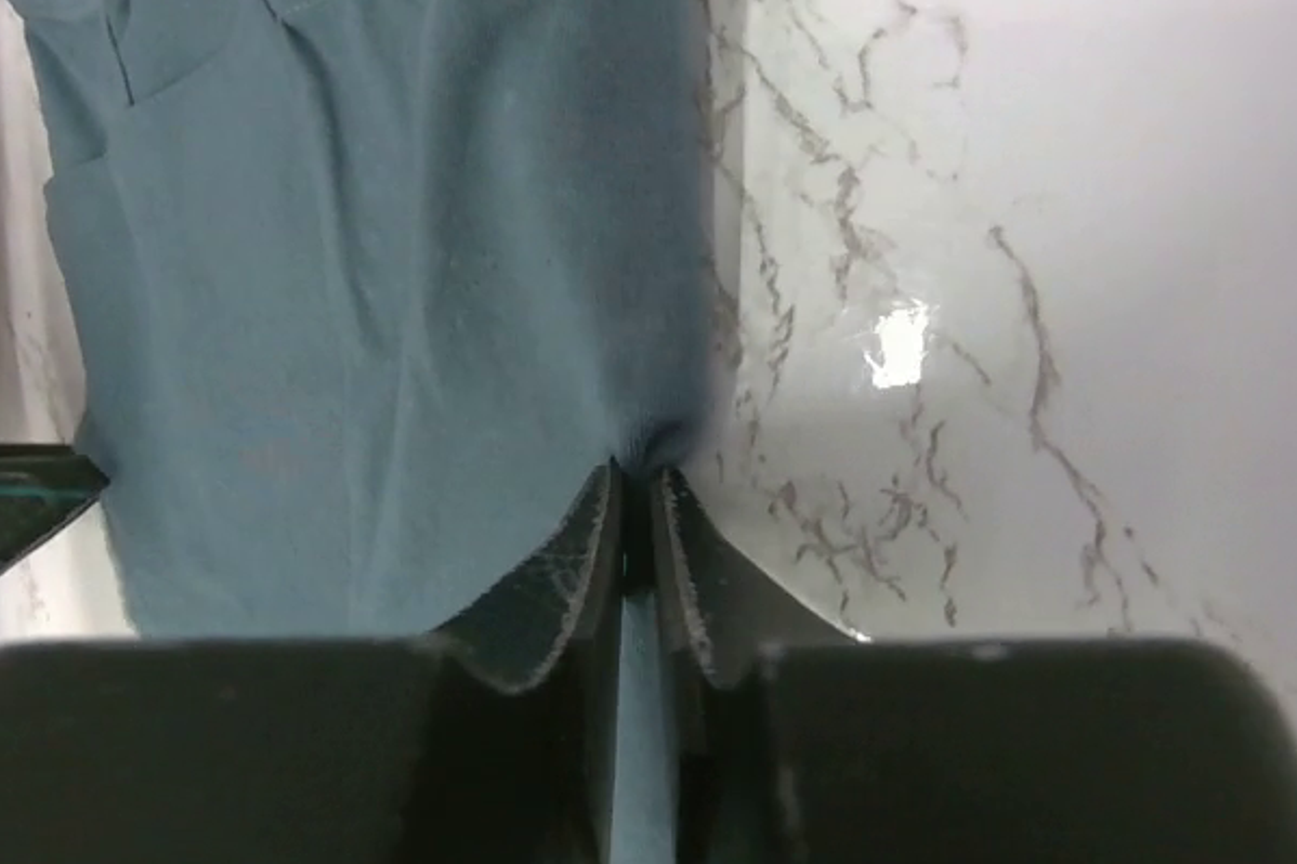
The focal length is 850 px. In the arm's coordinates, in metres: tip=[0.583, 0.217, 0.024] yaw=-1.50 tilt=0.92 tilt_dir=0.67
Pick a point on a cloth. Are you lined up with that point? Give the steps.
Cloth: pixel (377, 228)
Spot straight below the gripper: (640, 487)
Offset right in the image ≈ -0.073 m
Offset up in the image ≈ 0.046 m
Image right, in the arm's axes = (cos(yaw), sin(yaw)) = (cos(-1.50), sin(-1.50)) = (0.071, -0.997)
Image up, in the arm's axes = (-sin(yaw), cos(yaw)) = (0.997, 0.071)
Move = offset right × image right + offset up × image up = -0.073 × (0.071, -0.997) + 0.046 × (0.997, 0.071) = (0.041, 0.076) m
New position = tip + move = (0.583, 0.217) + (0.041, 0.076) = (0.624, 0.293) m
Distance to move = √(0.041² + 0.076²) = 0.086 m
Lined up (within 0.02 m)? 0.086 ≥ 0.02, so no
